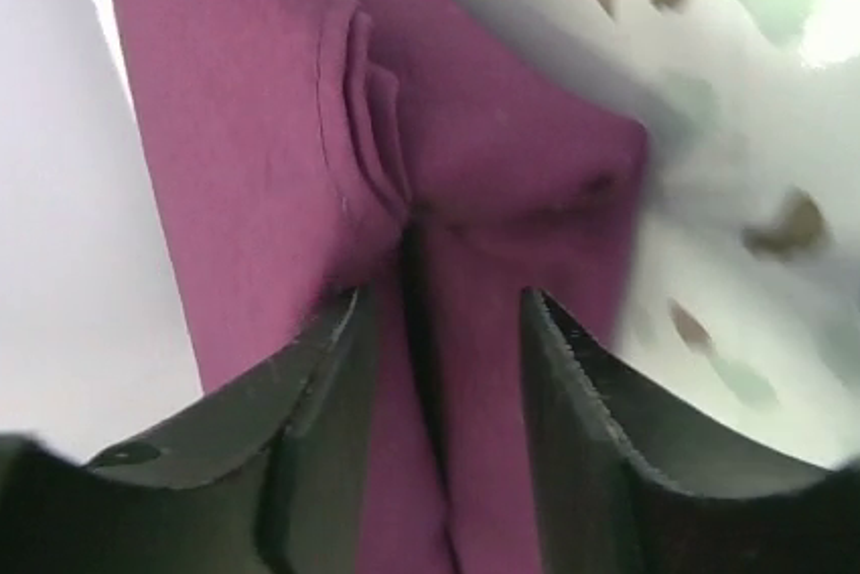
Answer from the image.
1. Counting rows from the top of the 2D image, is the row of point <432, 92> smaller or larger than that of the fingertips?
smaller
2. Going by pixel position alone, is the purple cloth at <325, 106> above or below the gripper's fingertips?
above
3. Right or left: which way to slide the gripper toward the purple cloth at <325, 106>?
left
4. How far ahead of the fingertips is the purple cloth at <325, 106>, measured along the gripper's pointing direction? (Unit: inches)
1.0
